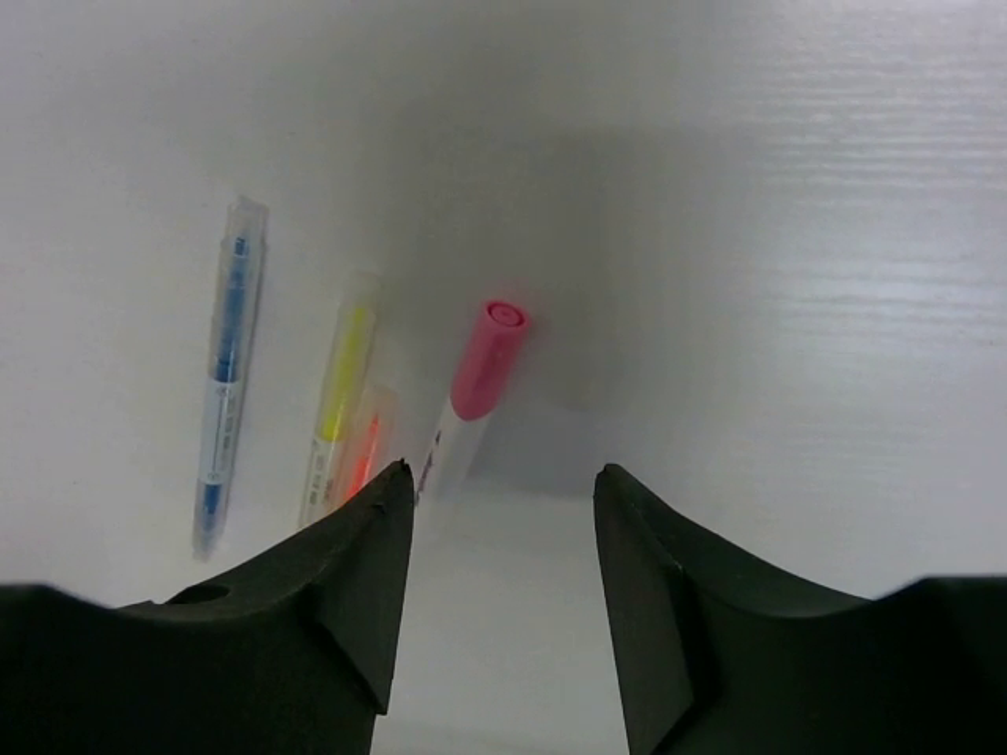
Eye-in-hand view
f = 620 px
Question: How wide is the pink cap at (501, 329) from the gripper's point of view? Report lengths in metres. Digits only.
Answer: 0.012

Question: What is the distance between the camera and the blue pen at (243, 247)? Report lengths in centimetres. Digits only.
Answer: 15.3

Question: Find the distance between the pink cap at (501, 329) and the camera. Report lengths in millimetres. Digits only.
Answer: 146

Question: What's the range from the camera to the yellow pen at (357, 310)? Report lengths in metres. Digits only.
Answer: 0.157

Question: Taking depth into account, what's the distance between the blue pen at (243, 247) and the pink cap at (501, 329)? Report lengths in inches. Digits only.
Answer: 2.7

